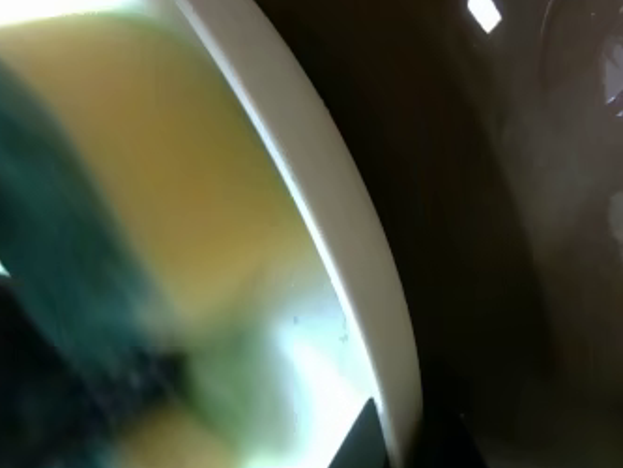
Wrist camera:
depth excess of the surface at 191,418 over the surface at 552,418: 4.0 centimeters.
depth excess of the sponge at 115,188 over the surface at 550,6: 3.3 centimeters.
depth excess of the surface at 64,457 over the surface at 318,98: 3.5 centimeters.
depth excess of the surface at 105,306 over the surface at 380,345: 2.2 centimeters.
